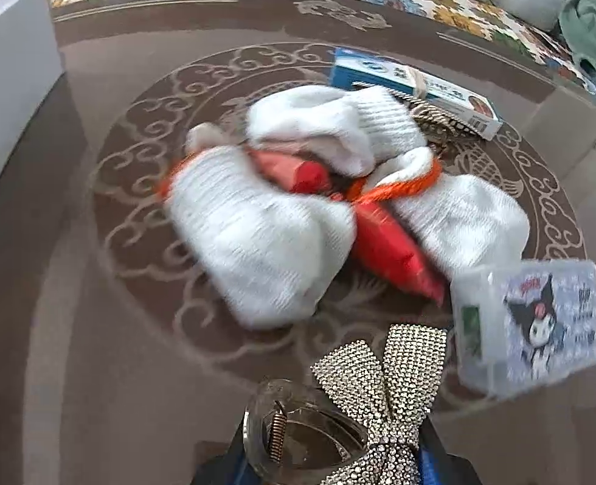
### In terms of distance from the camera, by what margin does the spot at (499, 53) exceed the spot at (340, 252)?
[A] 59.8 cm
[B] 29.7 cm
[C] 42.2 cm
B

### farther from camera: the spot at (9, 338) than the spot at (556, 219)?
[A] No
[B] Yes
A

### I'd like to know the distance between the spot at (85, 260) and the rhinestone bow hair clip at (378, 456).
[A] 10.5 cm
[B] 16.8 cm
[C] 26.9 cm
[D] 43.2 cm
B

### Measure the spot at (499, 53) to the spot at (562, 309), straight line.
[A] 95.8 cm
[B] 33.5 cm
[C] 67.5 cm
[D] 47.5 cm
D

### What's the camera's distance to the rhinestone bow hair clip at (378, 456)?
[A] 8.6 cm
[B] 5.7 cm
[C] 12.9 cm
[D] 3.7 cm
A

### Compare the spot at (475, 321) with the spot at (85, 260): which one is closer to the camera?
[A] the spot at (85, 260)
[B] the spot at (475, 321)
B

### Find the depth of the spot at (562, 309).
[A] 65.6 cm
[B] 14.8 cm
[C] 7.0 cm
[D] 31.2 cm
B

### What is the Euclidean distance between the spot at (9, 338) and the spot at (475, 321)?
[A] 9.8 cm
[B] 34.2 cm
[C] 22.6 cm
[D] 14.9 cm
C

